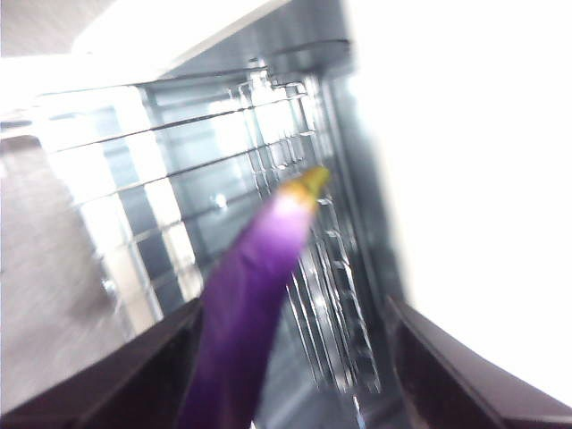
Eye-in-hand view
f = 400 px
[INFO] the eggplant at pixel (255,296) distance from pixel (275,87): 18 centimetres
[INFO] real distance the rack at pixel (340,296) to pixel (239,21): 23 centimetres
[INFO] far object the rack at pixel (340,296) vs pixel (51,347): the rack at pixel (340,296)
